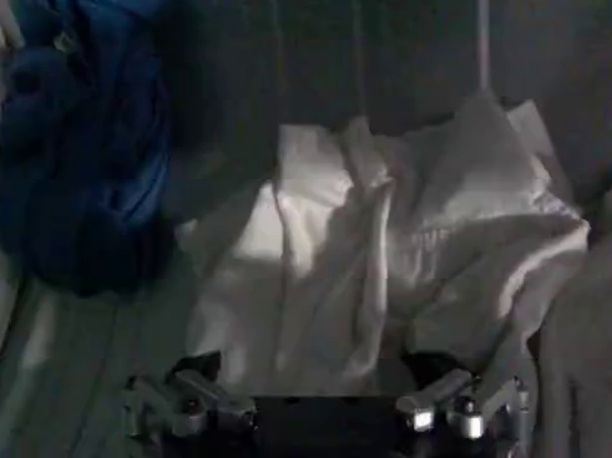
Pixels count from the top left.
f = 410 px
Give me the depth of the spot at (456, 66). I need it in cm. About 26.3 cm.
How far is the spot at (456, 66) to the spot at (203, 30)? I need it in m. About 0.192 m.
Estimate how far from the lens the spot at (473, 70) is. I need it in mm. About 261 mm.
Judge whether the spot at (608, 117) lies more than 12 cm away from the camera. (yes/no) Yes.
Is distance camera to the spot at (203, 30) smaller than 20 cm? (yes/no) No.
